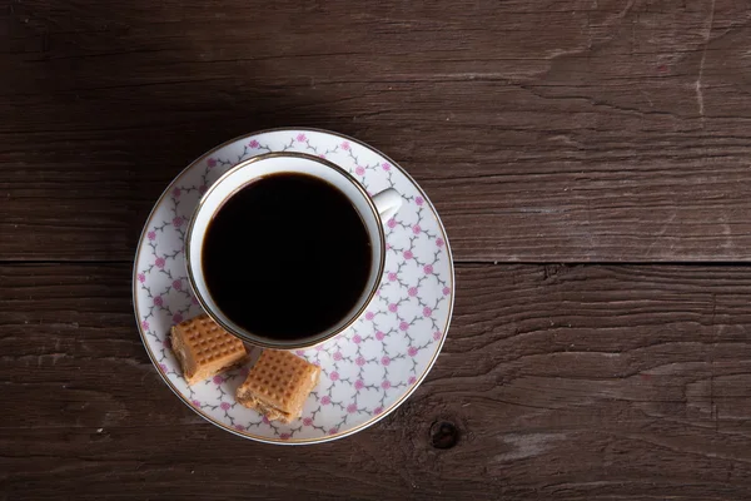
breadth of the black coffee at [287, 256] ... 2.9 inches
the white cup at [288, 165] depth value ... 19.5 inches
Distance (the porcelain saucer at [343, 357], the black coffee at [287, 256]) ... 2.1 inches
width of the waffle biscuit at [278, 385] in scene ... 1.3 inches
